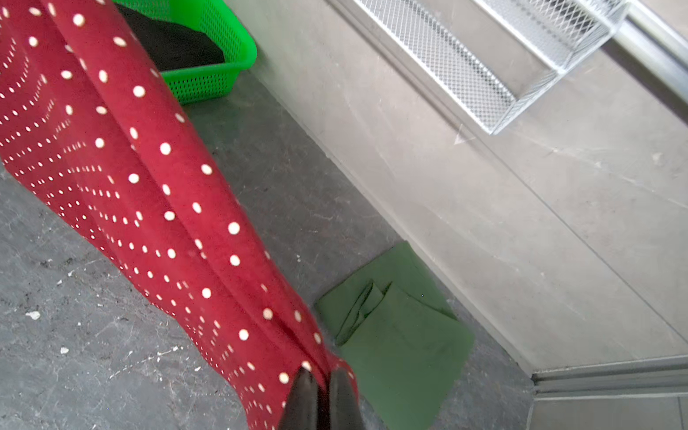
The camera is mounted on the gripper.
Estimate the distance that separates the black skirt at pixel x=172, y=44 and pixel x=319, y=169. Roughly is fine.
34 centimetres

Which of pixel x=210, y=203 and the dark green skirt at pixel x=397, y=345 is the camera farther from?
The dark green skirt at pixel x=397, y=345

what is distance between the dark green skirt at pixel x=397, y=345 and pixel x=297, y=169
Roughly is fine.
34 centimetres

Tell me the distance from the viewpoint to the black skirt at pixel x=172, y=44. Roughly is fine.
52 centimetres

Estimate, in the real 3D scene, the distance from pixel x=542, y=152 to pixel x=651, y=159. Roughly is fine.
11 centimetres

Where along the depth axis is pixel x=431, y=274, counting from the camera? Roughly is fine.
60 centimetres

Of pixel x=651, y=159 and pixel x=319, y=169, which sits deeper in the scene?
Pixel x=319, y=169

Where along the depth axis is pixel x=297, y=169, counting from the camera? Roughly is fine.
58 centimetres

